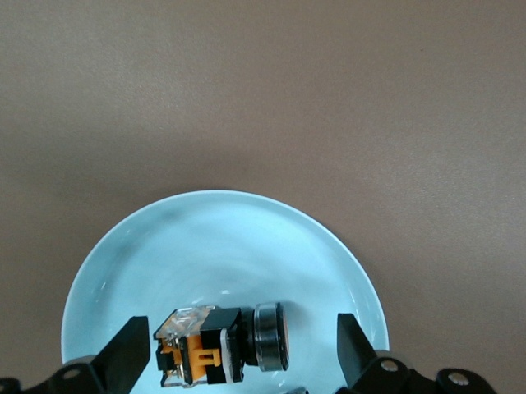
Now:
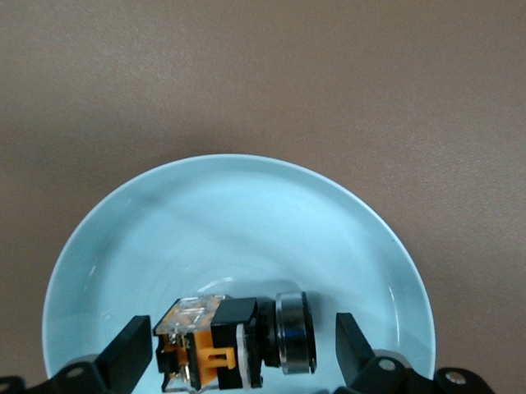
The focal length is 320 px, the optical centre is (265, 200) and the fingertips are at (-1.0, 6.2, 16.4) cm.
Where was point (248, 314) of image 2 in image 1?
[231, 321]
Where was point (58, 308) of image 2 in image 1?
[75, 318]
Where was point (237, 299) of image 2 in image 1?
[224, 309]
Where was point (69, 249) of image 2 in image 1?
[85, 269]
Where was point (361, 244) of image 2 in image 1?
[327, 262]
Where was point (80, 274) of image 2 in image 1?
[93, 289]
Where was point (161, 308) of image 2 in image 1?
[161, 316]
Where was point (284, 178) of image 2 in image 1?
[263, 208]
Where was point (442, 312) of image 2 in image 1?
[399, 318]
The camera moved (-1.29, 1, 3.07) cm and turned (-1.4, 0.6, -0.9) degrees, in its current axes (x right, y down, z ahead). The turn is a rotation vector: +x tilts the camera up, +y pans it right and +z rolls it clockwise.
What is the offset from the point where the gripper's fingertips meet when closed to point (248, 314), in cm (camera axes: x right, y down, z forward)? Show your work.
Match in image 1: (231, 321)
Lens distortion: small
Without the rotation = (231, 321) rotated by (1.4, -0.6, 0.9) degrees = (226, 312)
Shift in x = 226 − 248 = -22 px
Pixels from centre = 226 − 265 = -39 px
Depth = (focal length × move right − pixels from centre × move ahead) ÷ shift = (320 × (-1.29) − (-39) × 3.07) ÷ (-22) = (-412.8 − (-119.73)) ÷ (-22) = -293.07 ÷ (-22) = 13.3 cm
Right of the camera = (x − centre x) × depth ÷ focal length = (248 − 265) × 13.3 ÷ 320 = -0.7 cm
Down from the camera = (y − centre y) × depth ÷ focal length = (314 − 200) × 13.3 ÷ 320 = 4.7 cm
From the fingertips = (right, down, depth) − fingertips = (-0.7, 4.7, 13.3) − (-1.0, 6.2, 16.4) = (0.3, -1.5, -3.1) cm
If I closed now, would that point be between the fingertips? maybe
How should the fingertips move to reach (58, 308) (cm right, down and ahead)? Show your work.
Match in image 1: (75, 318)
Lens distortion: small
Without the rotation = (75, 318) rotated by (1.4, -0.6, 0.9) degrees = (70, 307)
Shift in x = 70 − 58 = 12 px
Pixels from centre = 70 − 265 = -195 px
Depth = (focal length × move right − pixels from centre × move ahead) ÷ shift = (320 × (-1.29) − (-195) × 3.07) ÷ 12 = (-412.8 − (-598.65)) ÷ 12 = 185.85 ÷ 12 = 15.5 cm
Right of the camera ≈ -10.2 cm
Down from the camera ≈ 5.3 cm
From the fingertips = (right, down, depth) − fingertips = (-10.2, 5.3, 15.5) − (-1.0, 6.2, 16.4) = (-9.2, -0.9, -0.9) cm
If I closed now, would that point be between the fingertips? no
